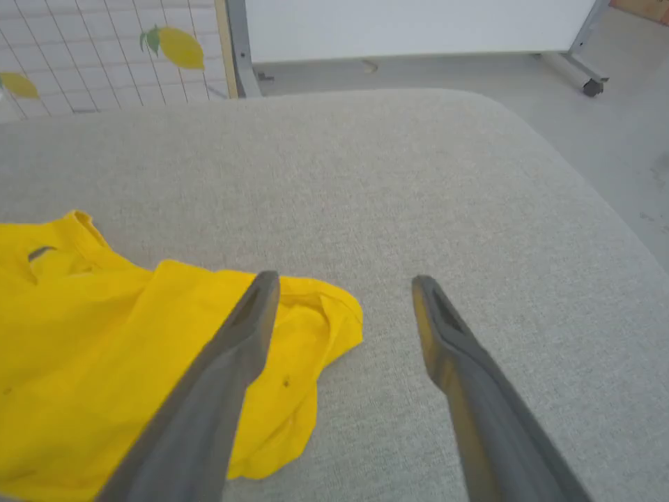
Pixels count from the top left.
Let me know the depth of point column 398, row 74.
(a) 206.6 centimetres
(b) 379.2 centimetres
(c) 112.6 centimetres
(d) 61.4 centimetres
c
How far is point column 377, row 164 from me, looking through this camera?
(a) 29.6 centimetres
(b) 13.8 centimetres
a
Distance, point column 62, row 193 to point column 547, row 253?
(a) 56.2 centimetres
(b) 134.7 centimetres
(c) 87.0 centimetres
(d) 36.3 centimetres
d
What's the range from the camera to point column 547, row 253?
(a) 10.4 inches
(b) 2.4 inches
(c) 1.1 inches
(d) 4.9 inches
a
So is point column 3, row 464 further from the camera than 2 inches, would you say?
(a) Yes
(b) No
a
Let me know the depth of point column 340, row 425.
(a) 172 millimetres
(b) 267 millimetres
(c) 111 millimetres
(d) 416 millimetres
a
